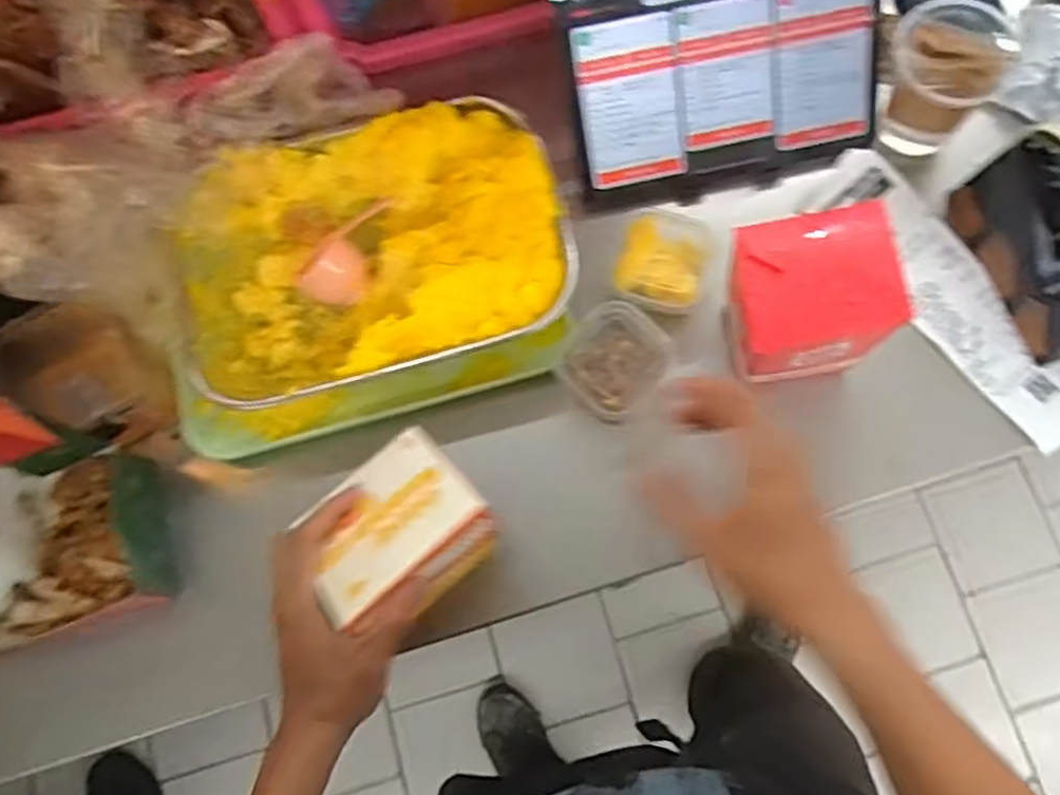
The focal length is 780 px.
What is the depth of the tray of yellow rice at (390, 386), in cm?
62.3
